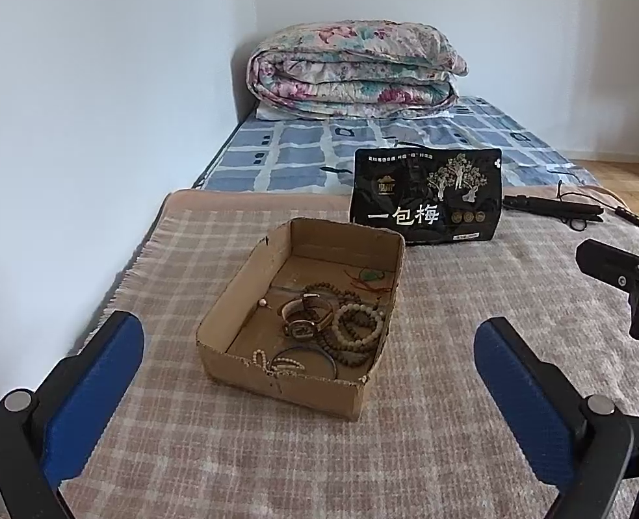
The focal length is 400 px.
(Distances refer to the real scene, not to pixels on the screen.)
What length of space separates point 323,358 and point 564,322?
1.029 feet

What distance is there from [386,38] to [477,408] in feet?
3.79

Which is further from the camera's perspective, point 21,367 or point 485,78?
point 485,78

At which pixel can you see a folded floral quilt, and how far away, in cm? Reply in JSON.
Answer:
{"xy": [350, 71], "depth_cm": 121.2}

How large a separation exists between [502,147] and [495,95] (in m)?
0.83

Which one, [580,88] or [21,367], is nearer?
[21,367]

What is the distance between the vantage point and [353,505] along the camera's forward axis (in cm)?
29.1

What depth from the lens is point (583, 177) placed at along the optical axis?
86.9 cm

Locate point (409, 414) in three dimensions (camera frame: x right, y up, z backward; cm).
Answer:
(8.8, -15.4, -36.7)

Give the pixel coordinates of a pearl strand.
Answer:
(273, 365)

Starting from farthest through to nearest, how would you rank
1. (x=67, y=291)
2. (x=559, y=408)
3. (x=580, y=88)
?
(x=580, y=88), (x=67, y=291), (x=559, y=408)

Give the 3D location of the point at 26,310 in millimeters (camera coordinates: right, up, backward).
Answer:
(-308, -67, -342)

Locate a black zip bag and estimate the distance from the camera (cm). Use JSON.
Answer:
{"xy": [428, 195], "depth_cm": 58.3}

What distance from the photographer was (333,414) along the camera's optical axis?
0.36m

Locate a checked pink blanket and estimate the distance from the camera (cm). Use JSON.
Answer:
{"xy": [464, 313], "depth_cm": 48.0}

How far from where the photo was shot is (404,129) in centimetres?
118.9

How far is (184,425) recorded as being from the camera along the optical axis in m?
0.35

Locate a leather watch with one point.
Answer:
[305,313]

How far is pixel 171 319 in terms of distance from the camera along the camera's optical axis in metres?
0.47

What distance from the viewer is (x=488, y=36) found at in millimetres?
1520

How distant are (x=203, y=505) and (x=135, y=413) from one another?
0.406ft

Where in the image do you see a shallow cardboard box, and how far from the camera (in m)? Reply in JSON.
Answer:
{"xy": [237, 313], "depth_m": 0.453}

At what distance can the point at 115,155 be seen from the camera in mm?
523
